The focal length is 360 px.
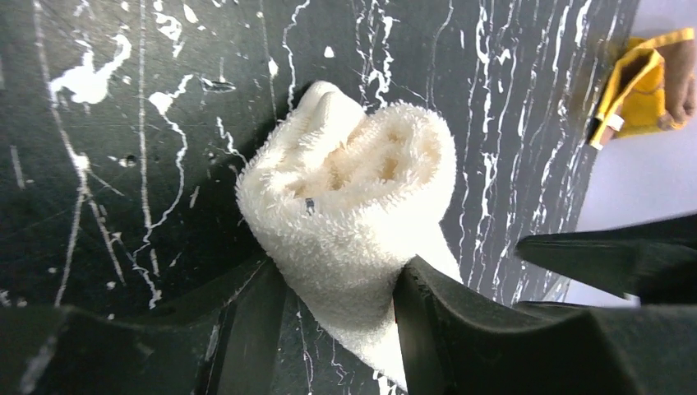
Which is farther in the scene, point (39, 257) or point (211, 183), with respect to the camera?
point (211, 183)

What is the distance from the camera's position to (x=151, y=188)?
0.107 meters

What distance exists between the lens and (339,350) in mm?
207

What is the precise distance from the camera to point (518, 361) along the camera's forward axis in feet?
0.146

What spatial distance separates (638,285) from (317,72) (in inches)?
7.95

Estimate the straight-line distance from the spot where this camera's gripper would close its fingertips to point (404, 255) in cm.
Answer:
4.5

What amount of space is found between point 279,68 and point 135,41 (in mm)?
46

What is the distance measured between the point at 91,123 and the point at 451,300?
10.1 centimetres

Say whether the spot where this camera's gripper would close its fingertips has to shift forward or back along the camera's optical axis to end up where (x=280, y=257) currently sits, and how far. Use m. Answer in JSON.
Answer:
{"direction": "back", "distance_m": 0.040}

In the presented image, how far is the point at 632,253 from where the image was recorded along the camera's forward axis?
6.75 inches

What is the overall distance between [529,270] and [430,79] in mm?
387

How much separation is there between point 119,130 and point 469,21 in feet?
0.622

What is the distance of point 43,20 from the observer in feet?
0.262

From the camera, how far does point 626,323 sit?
0.032m

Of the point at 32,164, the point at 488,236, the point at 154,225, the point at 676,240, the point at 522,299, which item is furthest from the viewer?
the point at 522,299

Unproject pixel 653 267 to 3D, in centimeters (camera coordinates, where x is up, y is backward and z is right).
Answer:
(-3.3, -17.6, 15.6)

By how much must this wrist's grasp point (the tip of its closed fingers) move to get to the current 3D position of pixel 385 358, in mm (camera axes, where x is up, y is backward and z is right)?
(-49, -2, 20)

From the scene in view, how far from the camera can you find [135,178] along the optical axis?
0.339ft

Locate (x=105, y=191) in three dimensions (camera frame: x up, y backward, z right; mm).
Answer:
(3, -99, -66)

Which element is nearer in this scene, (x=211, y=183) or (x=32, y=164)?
(x=32, y=164)

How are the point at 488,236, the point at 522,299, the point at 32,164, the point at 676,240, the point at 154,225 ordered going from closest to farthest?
the point at 32,164 → the point at 154,225 → the point at 676,240 → the point at 488,236 → the point at 522,299

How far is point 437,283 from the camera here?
9.3cm

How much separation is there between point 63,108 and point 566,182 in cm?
54.1

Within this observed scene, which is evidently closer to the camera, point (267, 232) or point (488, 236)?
point (267, 232)

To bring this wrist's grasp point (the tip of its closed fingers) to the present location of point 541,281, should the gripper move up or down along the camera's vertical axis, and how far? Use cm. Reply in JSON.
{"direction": "down", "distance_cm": 10.6}

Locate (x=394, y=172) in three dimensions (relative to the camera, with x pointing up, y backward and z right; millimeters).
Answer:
(9, -108, 16)

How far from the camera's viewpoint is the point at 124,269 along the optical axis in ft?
0.355
